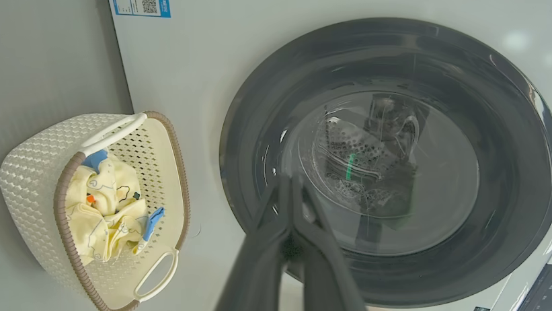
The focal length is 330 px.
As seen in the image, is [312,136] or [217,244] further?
[217,244]

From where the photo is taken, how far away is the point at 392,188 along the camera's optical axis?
56.2cm

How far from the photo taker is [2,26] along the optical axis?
0.41 m

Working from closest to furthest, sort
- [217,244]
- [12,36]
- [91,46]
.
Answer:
[12,36] < [91,46] < [217,244]

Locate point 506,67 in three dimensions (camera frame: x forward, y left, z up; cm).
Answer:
(36.0, -26.4, 10.0)

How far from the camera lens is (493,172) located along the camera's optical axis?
445 millimetres

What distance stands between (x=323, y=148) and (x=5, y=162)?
44.9 centimetres

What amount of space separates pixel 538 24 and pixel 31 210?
0.62 meters

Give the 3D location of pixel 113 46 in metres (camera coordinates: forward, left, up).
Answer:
(0.596, 0.295, 0.198)

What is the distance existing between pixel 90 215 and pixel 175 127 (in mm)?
185

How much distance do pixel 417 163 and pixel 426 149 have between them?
30mm

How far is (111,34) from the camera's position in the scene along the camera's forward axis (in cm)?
58.3

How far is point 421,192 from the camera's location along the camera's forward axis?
1.756ft

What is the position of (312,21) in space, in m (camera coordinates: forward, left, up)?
(0.418, -0.047, 0.173)

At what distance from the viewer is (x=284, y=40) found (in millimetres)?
442

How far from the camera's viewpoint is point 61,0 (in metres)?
0.49

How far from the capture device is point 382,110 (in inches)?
19.39

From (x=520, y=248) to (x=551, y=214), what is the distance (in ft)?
0.22

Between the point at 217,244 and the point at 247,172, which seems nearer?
the point at 247,172

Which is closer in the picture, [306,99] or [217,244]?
[306,99]

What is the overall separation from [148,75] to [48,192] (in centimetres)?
23.8

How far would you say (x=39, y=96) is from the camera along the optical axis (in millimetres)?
478

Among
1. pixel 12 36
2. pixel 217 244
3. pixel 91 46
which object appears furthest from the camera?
pixel 217 244
